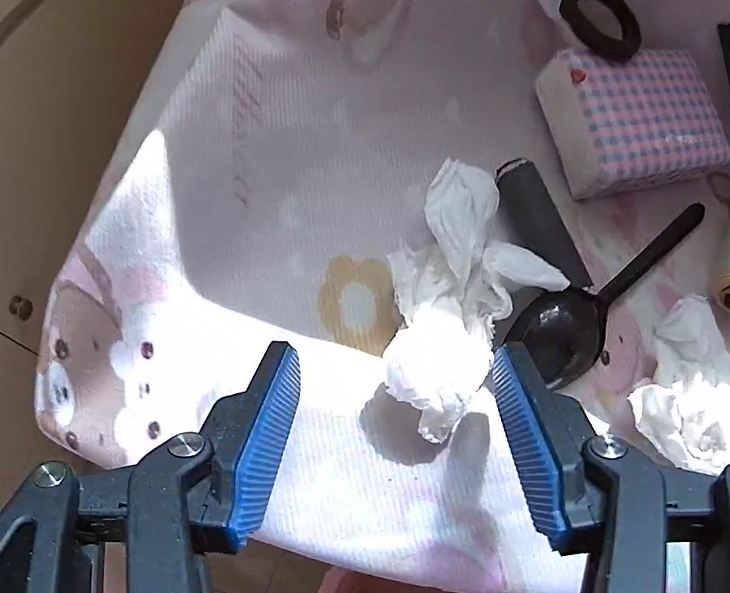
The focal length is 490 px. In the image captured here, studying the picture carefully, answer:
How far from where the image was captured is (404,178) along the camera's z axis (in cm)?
16.2

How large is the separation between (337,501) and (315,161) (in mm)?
107

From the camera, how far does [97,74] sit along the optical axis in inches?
13.26

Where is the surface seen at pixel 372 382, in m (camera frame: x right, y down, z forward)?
(0.002, 0.025, 0.138)

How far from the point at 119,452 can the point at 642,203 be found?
0.204 m

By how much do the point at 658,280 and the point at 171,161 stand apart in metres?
0.169

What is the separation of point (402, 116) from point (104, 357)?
0.131 m

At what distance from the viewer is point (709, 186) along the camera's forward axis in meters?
0.171

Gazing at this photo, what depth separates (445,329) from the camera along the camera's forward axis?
0.128 meters

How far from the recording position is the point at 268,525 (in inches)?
4.75

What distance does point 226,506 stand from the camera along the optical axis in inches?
2.85

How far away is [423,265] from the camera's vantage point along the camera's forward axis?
141 mm

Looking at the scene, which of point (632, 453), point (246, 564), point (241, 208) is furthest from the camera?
point (246, 564)

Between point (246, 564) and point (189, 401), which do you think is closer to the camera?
point (189, 401)

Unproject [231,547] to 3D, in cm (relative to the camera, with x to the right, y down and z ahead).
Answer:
(-2.2, 4.1, 6.9)

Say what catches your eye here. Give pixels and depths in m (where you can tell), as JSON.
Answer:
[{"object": "crumpled tissue", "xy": [437, 372], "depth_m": 0.123}, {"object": "black spoon", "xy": [586, 317], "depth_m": 0.136}, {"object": "checked tissue pack", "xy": [633, 119], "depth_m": 0.143}, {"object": "pink bear-print cloth", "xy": [280, 142], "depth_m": 0.153}, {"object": "black hair tie", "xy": [601, 16]}]

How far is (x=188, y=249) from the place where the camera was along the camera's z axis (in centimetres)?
14.2

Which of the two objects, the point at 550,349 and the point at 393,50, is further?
the point at 393,50
